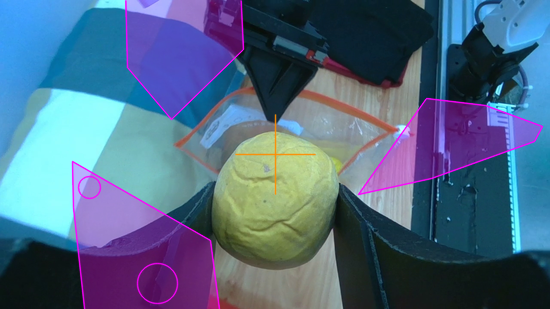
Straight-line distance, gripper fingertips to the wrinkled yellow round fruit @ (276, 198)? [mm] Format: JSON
{"result_mm": 34}
